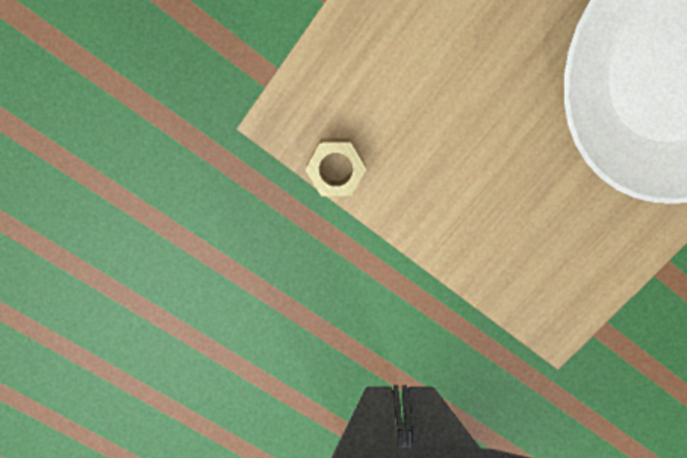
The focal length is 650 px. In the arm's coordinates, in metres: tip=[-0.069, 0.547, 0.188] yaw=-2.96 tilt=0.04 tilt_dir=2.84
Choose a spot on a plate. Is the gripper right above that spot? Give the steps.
Plate: at (686, 62)
Going straight down, the gripper lands at: (358, 151)
Gap right in the picture ~ 0.196 m
Gap up in the picture ~ 0.054 m
Picture right, in the arm's axes = (cos(yaw), sin(yaw)) = (cos(-2.96), sin(-2.96)) = (-0.984, -0.181)
Picture up, in the arm's axes = (-sin(yaw), cos(yaw)) = (0.181, -0.984)
Move = gap right * picture right + gap up * picture up = 0.196 * (-0.984, -0.181) + 0.054 * (0.181, -0.984) = (-0.183, -0.089) m
Goal = tip + move = (-0.069, 0.547) + (-0.183, -0.089) = (-0.252, 0.458) m
Length of the move = sqrt((-0.183)**2 + (-0.089)**2) = 0.203 m
Lined up (within 0.02 m)? 0.203 >= 0.02, so no
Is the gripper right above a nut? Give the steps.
Nut: at (335, 185)
Going straight down, the gripper lands at: (358, 151)
Gap right in the picture ~ -0.015 m
Gap up in the picture ~ -0.019 m
Picture right, in the arm's axes = (cos(yaw), sin(yaw)) = (cos(-2.96), sin(-2.96)) = (-0.984, -0.181)
Picture up, in the arm's axes = (-sin(yaw), cos(yaw)) = (0.181, -0.984)
Move = gap right * picture right + gap up * picture up = -0.015 * (-0.984, -0.181) + (-0.019) * (0.181, -0.984) = (0.011, 0.021) m
Goal = tip + move = (-0.069, 0.547) + (0.011, 0.021) = (-0.058, 0.568) m
Length of the move = sqrt(0.011**2 + 0.021**2) = 0.024 m
Lined up (within 0.02 m)? 0.024 >= 0.02, so no
